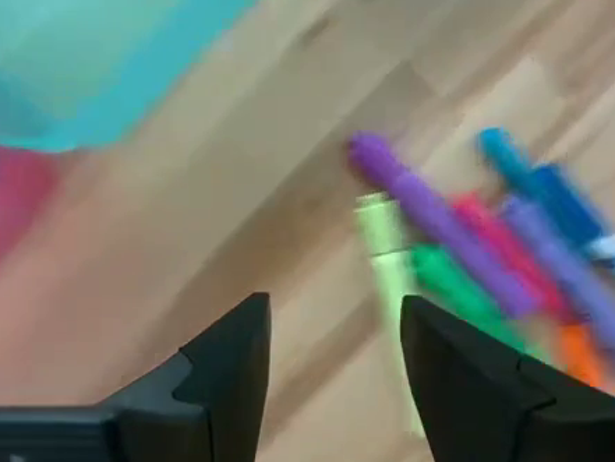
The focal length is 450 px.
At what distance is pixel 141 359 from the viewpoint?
0.216 m

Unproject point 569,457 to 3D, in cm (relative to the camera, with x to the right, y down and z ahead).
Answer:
(3.0, 2.6, 5.2)

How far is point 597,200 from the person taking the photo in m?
0.230

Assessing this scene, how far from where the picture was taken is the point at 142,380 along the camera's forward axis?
0.210 feet

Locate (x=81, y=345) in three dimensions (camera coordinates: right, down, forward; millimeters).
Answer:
(-108, 55, 213)

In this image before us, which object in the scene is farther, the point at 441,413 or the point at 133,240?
the point at 133,240

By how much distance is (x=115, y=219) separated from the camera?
0.211 meters

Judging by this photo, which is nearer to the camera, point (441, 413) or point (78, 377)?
point (441, 413)

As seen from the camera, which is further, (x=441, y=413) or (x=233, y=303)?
(x=233, y=303)

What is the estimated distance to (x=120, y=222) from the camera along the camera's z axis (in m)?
0.212

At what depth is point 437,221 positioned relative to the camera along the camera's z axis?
8.44 inches

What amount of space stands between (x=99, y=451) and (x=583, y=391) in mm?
63

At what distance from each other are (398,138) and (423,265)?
63mm

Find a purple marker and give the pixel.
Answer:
[426,214]

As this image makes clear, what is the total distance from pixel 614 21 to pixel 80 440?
283 millimetres

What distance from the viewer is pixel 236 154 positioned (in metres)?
0.215

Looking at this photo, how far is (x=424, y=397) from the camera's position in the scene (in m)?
0.092

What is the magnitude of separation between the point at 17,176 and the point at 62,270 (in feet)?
0.155
